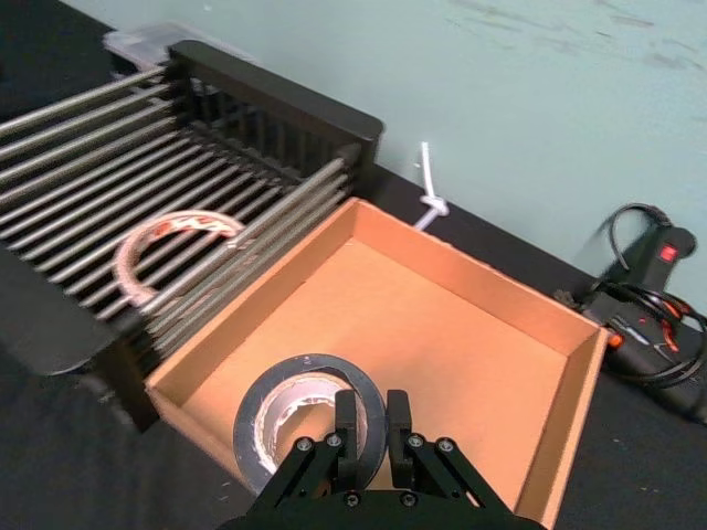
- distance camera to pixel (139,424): 0.233 meters.
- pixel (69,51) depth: 0.541 meters.
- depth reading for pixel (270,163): 0.390 meters.
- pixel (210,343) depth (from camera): 0.249 meters.
